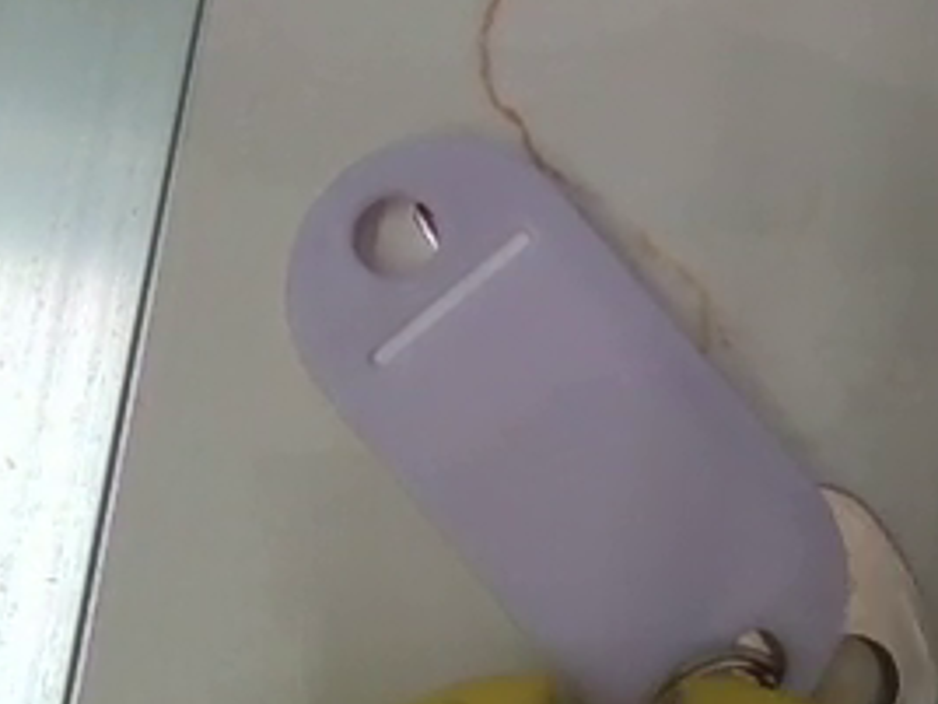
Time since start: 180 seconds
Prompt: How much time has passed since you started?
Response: 180 seconds

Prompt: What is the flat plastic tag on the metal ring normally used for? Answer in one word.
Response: Labelling

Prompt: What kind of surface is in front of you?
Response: It is a plain, light greyish surface with a shiny metallic strip along the left side.

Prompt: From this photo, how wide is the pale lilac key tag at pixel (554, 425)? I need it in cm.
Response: I'd say 2.2 cm.

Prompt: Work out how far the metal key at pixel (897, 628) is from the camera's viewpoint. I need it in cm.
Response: 10.1 cm from the camera.

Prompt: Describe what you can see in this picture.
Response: A pale purple plastic key tag lies on a light greyish surface, with a metal ring and part of a metal key at its lower end, a thin orange-brown thread above it and bits of yellow at the bottom edge.

